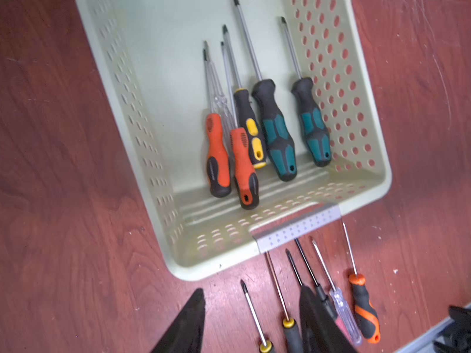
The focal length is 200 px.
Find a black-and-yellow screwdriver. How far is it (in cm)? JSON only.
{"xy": [290, 329], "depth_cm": 23.2}
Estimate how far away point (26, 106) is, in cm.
18.8
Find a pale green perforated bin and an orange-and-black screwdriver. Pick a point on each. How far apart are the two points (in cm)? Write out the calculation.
Pale green perforated bin: at (147, 37), depth ≈ 21.4 cm
Orange-and-black screwdriver: at (218, 157), depth ≈ 20.9 cm
Gap in the image plane ≈ 14.5 cm
Depth gap = 21.4 - 20.9 = 0.5 cm
Distance = √(gap in the image plane² + depth gap²) = √(14.5² + 0.5²) = 14.5 cm
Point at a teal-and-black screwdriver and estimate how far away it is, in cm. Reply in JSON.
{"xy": [314, 129], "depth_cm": 23.2}
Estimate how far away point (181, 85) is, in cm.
22.2
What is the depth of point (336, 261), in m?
0.27
